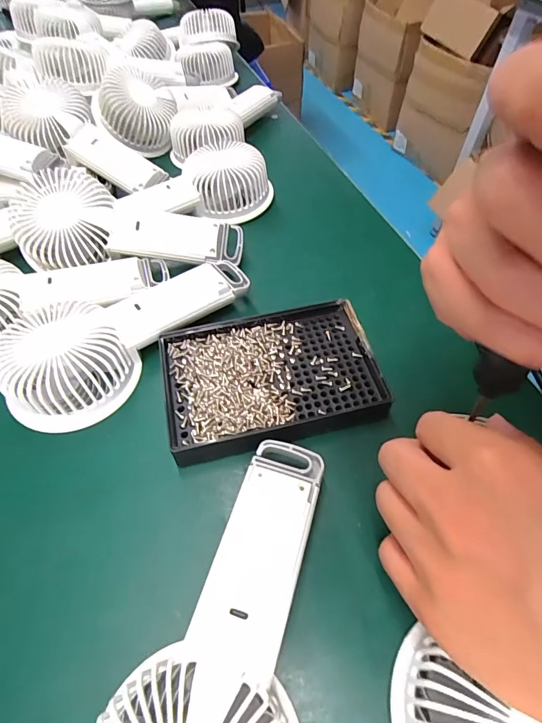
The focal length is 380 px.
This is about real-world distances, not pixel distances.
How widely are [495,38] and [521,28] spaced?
351 millimetres

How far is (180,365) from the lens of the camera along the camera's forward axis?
10.27 inches

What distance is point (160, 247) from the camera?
0.313 meters

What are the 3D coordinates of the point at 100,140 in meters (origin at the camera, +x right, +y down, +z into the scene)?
(-0.167, -0.216, 0.374)

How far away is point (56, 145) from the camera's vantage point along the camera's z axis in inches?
14.48

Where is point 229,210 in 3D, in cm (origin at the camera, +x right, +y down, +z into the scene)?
(-3.9, -14.3, 36.2)

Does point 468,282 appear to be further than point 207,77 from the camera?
No

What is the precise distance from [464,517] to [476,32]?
196.0 cm

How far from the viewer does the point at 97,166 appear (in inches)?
14.58

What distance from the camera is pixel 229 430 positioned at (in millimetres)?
228

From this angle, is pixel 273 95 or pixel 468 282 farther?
pixel 273 95

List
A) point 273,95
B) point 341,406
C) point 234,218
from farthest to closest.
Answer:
point 273,95 → point 234,218 → point 341,406

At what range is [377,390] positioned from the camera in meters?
0.250

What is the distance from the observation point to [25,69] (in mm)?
439

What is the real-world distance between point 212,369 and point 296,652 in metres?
0.157

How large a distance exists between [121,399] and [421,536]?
0.198m

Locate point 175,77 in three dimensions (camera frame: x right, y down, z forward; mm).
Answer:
(-110, -328, 440)

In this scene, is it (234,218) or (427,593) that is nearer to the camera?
(427,593)

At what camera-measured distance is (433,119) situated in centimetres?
152.4

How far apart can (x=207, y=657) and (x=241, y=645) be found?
0.014 meters

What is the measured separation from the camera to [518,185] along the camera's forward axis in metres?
0.111

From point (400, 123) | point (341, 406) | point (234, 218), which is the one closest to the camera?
point (341, 406)

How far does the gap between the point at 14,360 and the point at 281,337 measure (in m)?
0.170
